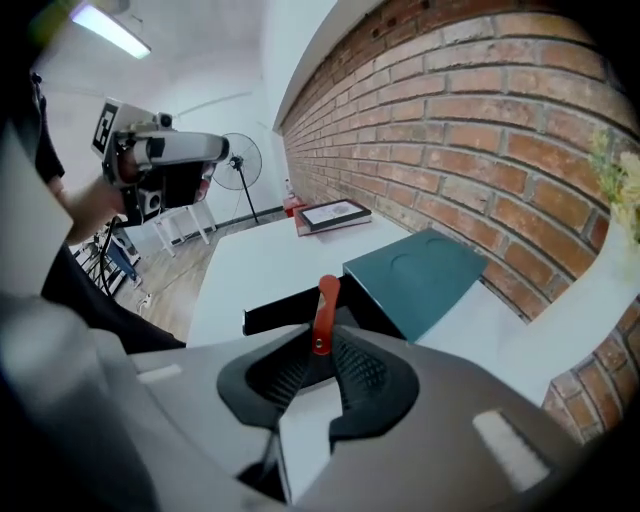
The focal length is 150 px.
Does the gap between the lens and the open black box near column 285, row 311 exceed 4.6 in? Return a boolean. True
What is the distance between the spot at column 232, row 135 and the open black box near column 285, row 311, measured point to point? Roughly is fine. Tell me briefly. approx 99 in
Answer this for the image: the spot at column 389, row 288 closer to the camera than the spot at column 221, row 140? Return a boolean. False
